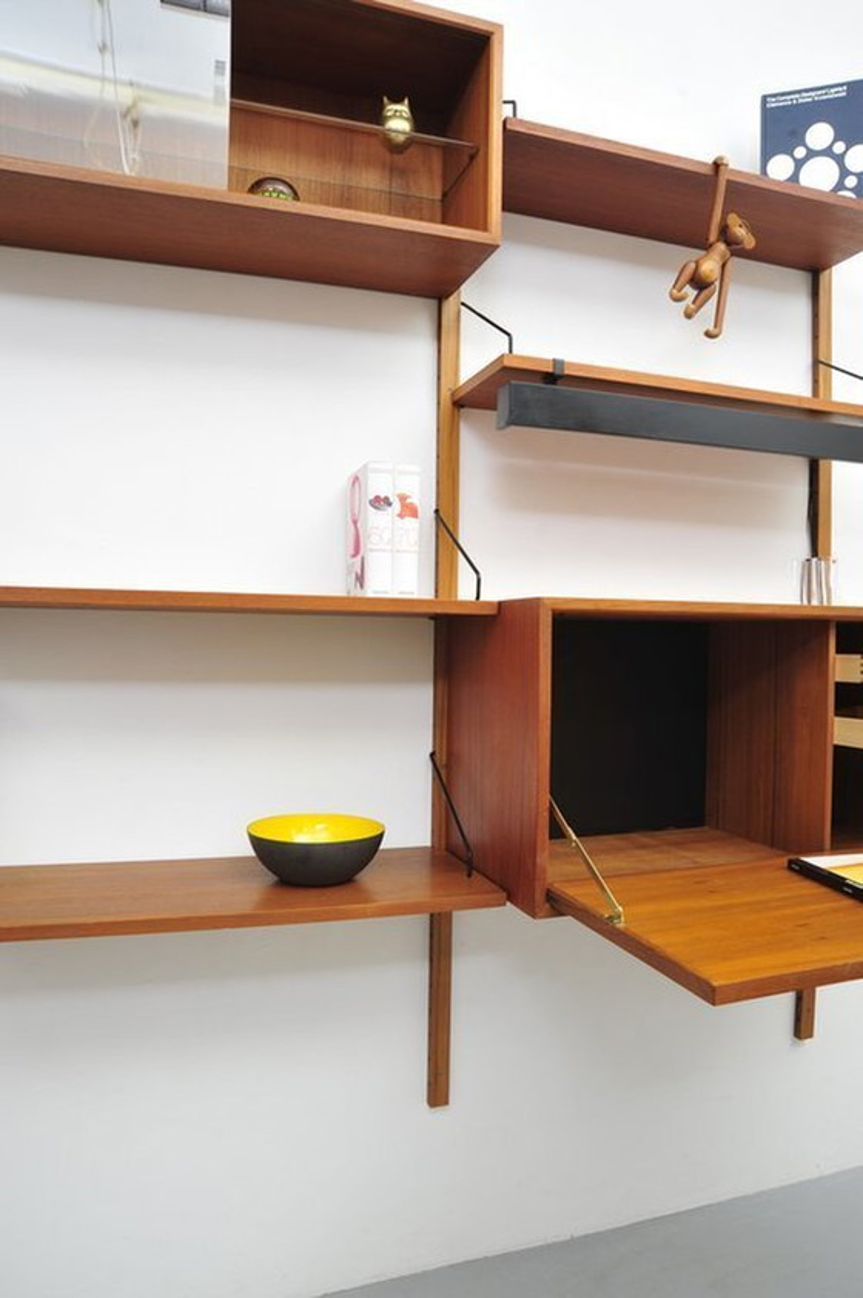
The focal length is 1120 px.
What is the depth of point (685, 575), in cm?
205.2
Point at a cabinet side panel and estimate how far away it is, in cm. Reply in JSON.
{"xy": [501, 746], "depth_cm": 163.8}
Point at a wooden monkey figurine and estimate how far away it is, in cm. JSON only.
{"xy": [714, 258], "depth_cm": 181.8}
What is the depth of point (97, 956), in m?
1.730
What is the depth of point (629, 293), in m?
2.015
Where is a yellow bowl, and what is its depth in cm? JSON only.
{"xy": [315, 847], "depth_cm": 157.6}
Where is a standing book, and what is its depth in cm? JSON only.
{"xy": [370, 531], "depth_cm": 164.6}
